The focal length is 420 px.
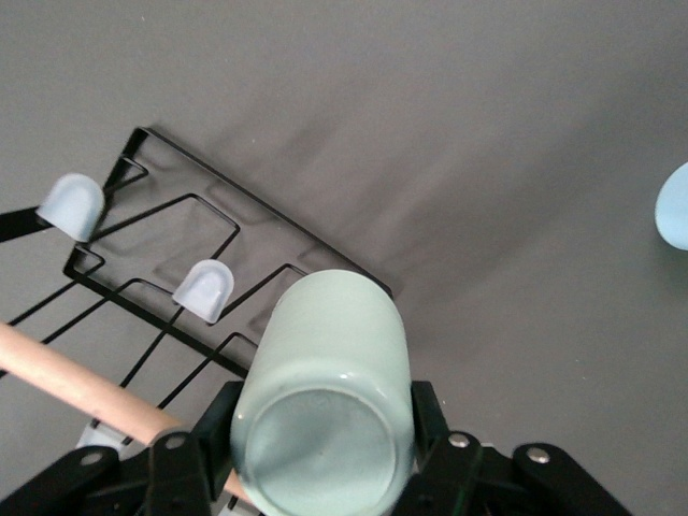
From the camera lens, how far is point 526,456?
0.346 ft

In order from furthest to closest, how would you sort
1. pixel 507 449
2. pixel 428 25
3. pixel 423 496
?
pixel 507 449 > pixel 428 25 > pixel 423 496

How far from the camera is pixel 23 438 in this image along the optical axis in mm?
361

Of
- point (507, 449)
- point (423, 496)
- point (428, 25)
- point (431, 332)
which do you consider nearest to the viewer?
point (423, 496)

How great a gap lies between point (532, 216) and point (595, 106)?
0.298ft

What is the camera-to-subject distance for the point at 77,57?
11.28 inches

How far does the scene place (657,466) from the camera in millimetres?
392

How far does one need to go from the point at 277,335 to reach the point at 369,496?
61 mm

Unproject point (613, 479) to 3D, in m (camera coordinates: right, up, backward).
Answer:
(0.255, -0.211, -0.394)

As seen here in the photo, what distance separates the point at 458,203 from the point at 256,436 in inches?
9.73

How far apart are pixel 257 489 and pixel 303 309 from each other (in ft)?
0.218

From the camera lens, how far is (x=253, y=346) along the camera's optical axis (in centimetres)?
34.4

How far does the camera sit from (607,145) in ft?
1.032

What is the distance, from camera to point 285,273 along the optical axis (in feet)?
1.084

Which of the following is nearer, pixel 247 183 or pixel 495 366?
pixel 247 183

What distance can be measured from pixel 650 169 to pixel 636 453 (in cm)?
26.3

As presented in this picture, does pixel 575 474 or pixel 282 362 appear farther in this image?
pixel 282 362

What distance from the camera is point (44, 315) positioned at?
0.332 meters

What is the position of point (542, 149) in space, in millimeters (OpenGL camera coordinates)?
(148, 83, -314)

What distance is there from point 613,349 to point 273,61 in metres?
0.364

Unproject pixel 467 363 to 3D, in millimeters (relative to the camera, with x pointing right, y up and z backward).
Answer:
(103, -90, -357)

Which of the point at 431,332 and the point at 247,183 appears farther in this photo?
the point at 431,332

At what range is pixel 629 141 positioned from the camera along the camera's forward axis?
314 millimetres
